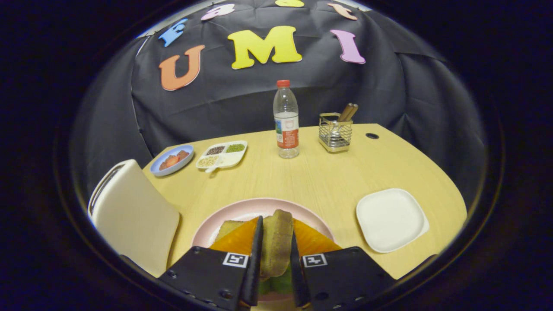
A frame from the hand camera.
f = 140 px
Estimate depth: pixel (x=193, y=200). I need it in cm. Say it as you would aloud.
Twenty-seven centimetres.

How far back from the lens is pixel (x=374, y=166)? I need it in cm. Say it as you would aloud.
Thirty-two centimetres.

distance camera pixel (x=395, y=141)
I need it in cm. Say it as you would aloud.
Forty-one centimetres.

